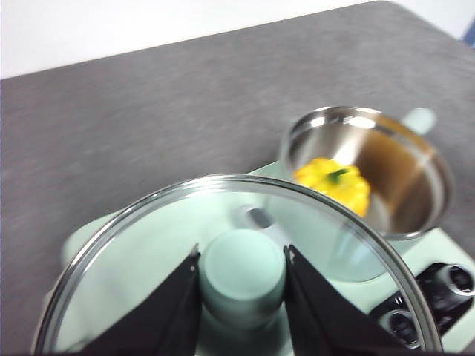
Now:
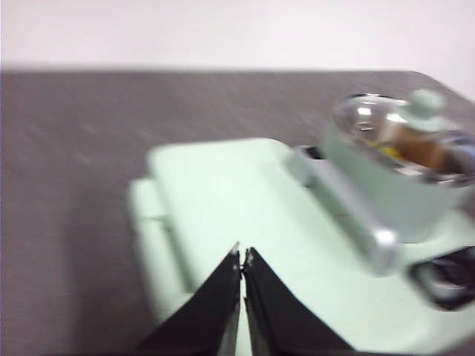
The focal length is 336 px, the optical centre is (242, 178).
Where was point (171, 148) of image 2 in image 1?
[90, 224]
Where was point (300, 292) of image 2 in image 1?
out of view
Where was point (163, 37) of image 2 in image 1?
[75, 21]
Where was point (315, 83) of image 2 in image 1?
[269, 42]
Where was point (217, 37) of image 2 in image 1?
[142, 7]
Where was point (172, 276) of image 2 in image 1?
out of view
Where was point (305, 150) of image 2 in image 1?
[248, 211]
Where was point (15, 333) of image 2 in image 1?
out of view
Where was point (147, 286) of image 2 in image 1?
out of view
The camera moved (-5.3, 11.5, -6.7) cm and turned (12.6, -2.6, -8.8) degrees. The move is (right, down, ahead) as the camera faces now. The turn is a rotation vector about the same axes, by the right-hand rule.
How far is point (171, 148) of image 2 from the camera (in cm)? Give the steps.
Match in image 1: (90, 224)
Lens distortion: small
Corrected for the turn = (90, 224) rotated by (-12.6, 2.6, 8.8) degrees = (90, 277)
Parallax in y = 277 - 148 = 129 px
Pixels from centre = 277 - 178 = 99 px
Depth = (focal length * move down - pixels from centre * move ahead) / parallax = (336 * 11.5 - 99 * (-6.7)) / 129 = (3864 - (-663.3)) / 129 = 4527.3 / 129 = 35.1 cm
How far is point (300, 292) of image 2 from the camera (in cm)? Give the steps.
Match in image 1: out of view, so can't triangulate
Depth by eye ≈ 24.8 cm
